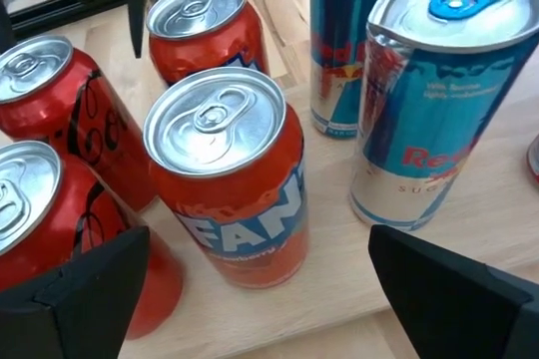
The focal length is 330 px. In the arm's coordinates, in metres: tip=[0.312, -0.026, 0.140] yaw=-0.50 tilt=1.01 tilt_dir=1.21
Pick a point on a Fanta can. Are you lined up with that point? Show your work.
Fanta can: at (228, 171)
Where the gripper would land if lowered straight down: (289, 318)
Gap right in the picture: about -0.009 m
Gap up in the picture: about 0.019 m
Picture right, in the arm's axes = (cos(yaw), sin(yaw)) = (cos(-0.50), sin(-0.50)) = (0.878, -0.479)
Picture up, in the arm's axes = (-sin(yaw), cos(yaw)) = (0.479, 0.878)
Move = gap right * picture right + gap up * picture up = -0.009 * (0.878, -0.479) + 0.019 * (0.479, 0.878) = (0.001, 0.021) m
Target = tip + move = (0.312, -0.026) + (0.001, 0.021) = (0.313, -0.005) m
Length of the move = sqrt(0.001^2 + 0.021^2) = 0.021 m
Lined up (within 0.02 m)? 0.021 >= 0.02, so no
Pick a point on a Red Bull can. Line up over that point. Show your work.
Red Bull can: at (440, 110)
Where the gripper would land if lowered straight down: (289, 318)
Gap right in the picture: about 0.067 m
Gap up in the picture: about 0.040 m
Picture right, in the arm's axes = (cos(yaw), sin(yaw)) = (cos(-0.50), sin(-0.50)) = (0.878, -0.479)
Picture up, in the arm's axes = (-sin(yaw), cos(yaw)) = (0.479, 0.878)
Move = gap right * picture right + gap up * picture up = 0.067 * (0.878, -0.479) + 0.040 * (0.479, 0.878) = (0.078, 0.003) m
Target = tip + move = (0.312, -0.026) + (0.078, 0.003) = (0.390, -0.023) m
Length of the move = sqrt(0.078^2 + 0.003^2) = 0.078 m
Already lined up (within 0.02 m)? 0.078 >= 0.02, so no
